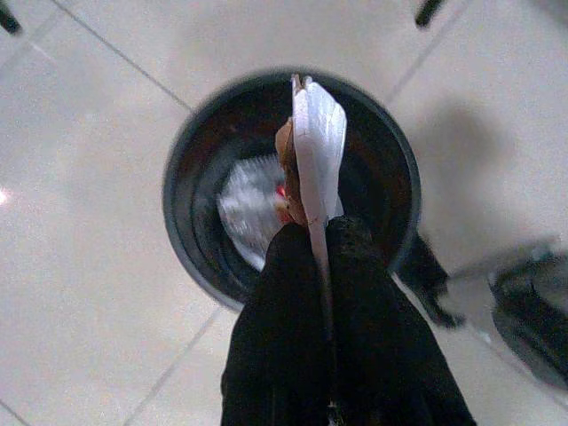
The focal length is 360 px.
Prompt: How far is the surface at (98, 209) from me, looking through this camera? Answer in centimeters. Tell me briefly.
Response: The camera sees the surface at (98, 209) at a depth of 57.7 centimeters.

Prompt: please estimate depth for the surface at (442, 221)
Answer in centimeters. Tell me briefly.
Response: From where the picture was taken, the surface at (442, 221) is about 56.2 centimeters away.

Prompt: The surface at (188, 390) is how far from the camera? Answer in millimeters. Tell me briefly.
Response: The camera sees the surface at (188, 390) at a depth of 553 millimeters.

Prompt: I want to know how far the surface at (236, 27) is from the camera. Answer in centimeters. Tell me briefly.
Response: From the lens, the surface at (236, 27) is about 61.1 centimeters away.

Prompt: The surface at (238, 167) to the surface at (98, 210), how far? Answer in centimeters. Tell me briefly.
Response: The 3D distance between the surface at (238, 167) and the surface at (98, 210) comes to 26.5 centimeters.

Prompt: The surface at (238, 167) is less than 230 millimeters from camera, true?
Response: no

